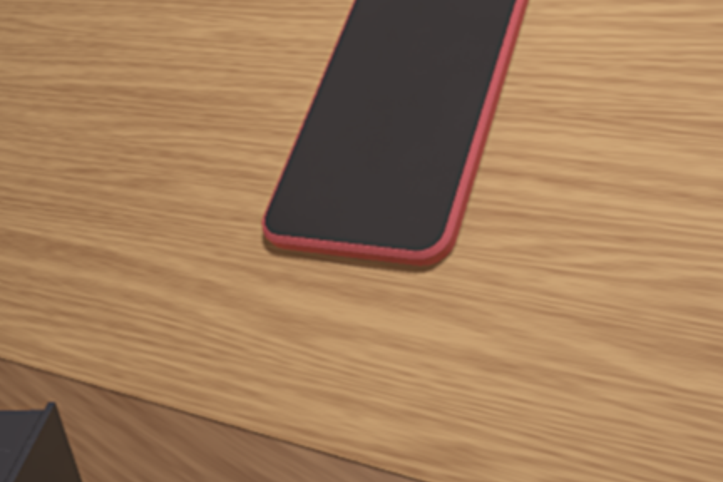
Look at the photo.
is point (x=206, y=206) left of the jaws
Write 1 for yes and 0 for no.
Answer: 1
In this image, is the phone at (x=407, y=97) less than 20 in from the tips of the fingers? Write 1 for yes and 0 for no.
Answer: 1
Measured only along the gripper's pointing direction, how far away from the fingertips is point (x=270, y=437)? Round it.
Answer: 11 cm
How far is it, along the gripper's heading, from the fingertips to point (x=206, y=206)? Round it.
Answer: 20 cm
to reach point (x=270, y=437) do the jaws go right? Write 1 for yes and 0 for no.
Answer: 0
